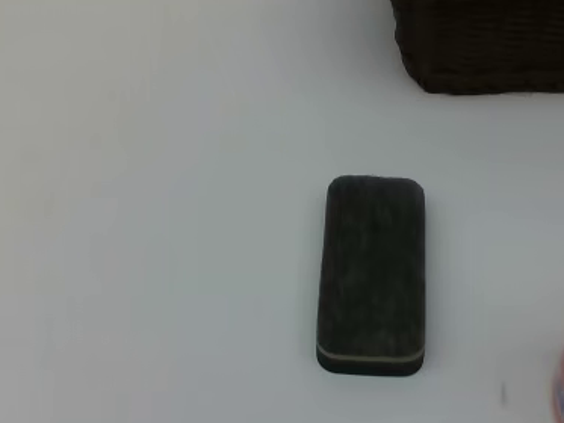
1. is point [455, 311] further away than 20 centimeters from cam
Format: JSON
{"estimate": true}
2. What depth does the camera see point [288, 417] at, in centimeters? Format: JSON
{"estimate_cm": 41.0}
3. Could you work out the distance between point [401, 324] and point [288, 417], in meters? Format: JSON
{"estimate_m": 0.067}
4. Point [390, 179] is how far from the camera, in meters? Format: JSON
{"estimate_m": 0.478}
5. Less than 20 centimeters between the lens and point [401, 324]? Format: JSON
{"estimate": false}
